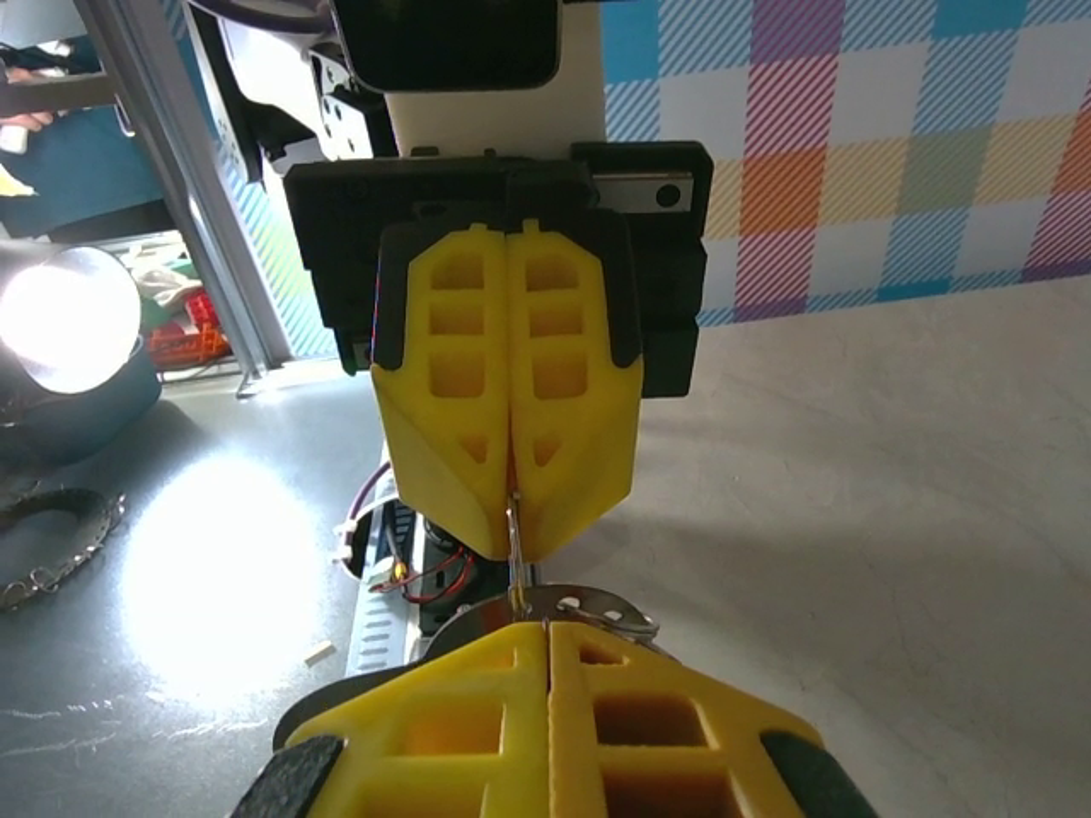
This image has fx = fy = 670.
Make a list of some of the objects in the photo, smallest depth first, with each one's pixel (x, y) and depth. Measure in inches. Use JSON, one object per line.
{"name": "bright round lamp", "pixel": [70, 317], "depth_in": 22.6}
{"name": "metal ring", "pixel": [96, 515], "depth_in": 23.3}
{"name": "checkered tablecloth", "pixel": [863, 150], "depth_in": 27.2}
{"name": "red plastic object", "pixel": [167, 350], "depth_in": 32.3}
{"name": "red plastic object", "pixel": [200, 309], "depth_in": 34.0}

